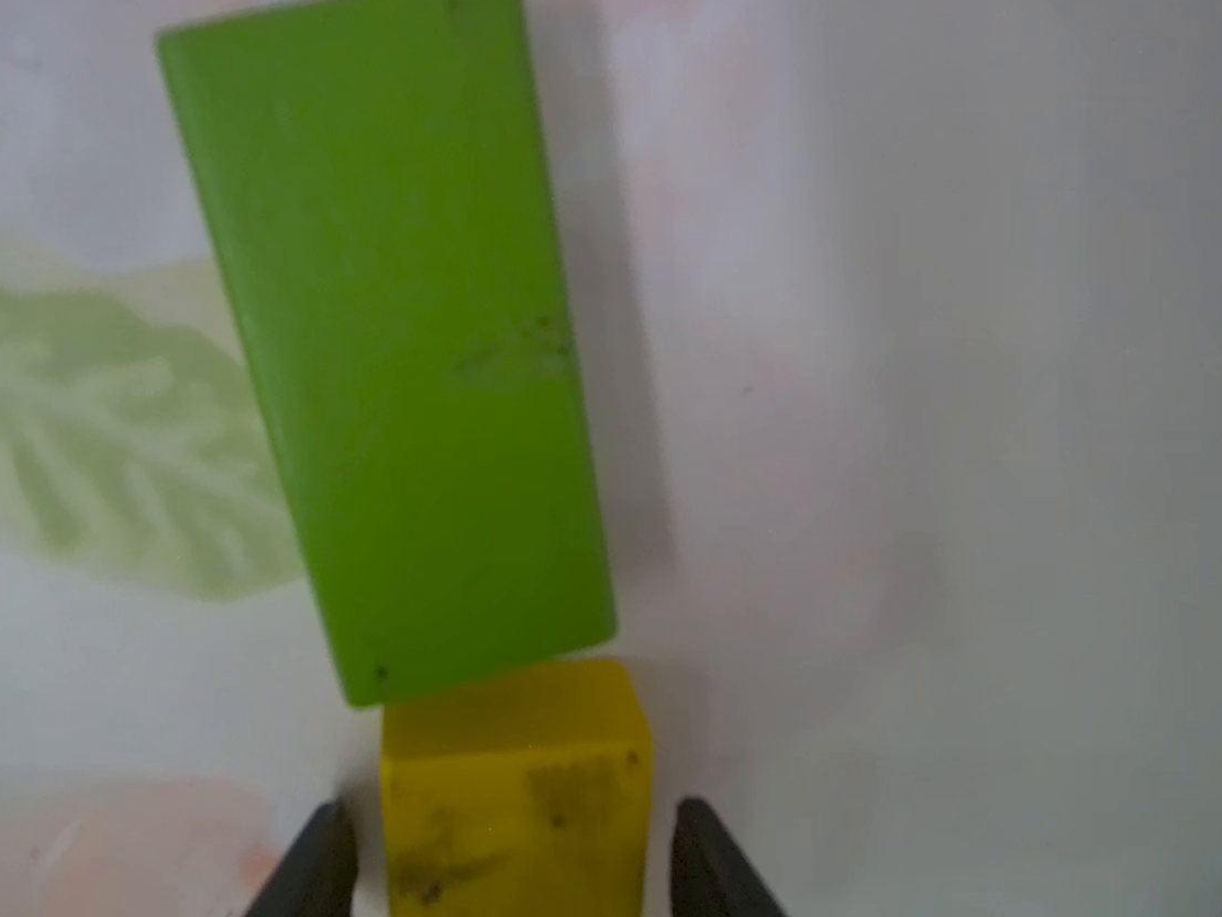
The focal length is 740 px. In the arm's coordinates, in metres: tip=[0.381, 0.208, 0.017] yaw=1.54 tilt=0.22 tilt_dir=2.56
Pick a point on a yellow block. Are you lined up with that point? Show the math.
Yellow block: at (515, 863)
Where the gripper would land: (514, 831)
Offset right in the picture ~ -0.001 m
Offset up in the picture ~ 0.005 m, ignoring height (the point only appears below the landing spot because of the viewpoint)
Picture right, in the arm's axes = (cos(yaw), sin(yaw)) = (cos(1.54), sin(1.54)) = (0.031, 1.000)
Picture up, in the arm's axes = (-sin(yaw), cos(yaw)) = (-1.000, 0.031)
Move = offset right * picture right + offset up * picture up = -0.001 * (0.031, 1.000) + 0.005 * (-1.000, 0.031) = (-0.005, -0.001) m
New position = tip + move = (0.381, 0.208) + (-0.005, -0.001) = (0.376, 0.207) m
Length of the move = sqrt((-0.005)**2 + (-0.001)**2) = 0.005 m
Lined up (within 0.02 m)? 0.005 < 0.02, so yes
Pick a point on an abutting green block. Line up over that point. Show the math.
Abutting green block: at (388, 338)
Where the gripper would land: (514, 831)
Offset right in the picture ~ -0.014 m
Offset up in the picture ~ 0.062 m
Picture right, in the arm's axes = (cos(yaw), sin(yaw)) = (cos(1.54), sin(1.54)) = (0.031, 1.000)
Picture up, in the arm's axes = (-sin(yaw), cos(yaw)) = (-1.000, 0.031)
Move = offset right * picture right + offset up * picture up = -0.014 * (0.031, 1.000) + 0.062 * (-1.000, 0.031) = (-0.062, -0.012) m
New position = tip + move = (0.381, 0.208) + (-0.062, -0.012) = (0.319, 0.196) m
Length of the move = sqrt((-0.062)**2 + (-0.012)**2) = 0.063 m
Already lined up (within 0.02 m)? 0.063 >= 0.02, so no
